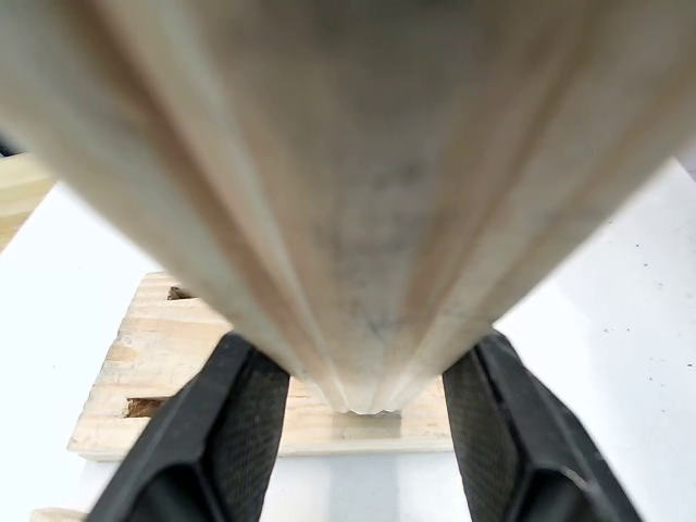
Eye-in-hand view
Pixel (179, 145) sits 4 centimeters from the camera.
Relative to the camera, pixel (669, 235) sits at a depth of 24 centimeters.
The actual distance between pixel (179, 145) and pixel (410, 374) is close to 6 centimeters.
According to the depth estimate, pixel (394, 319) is 6 centimeters from the camera.
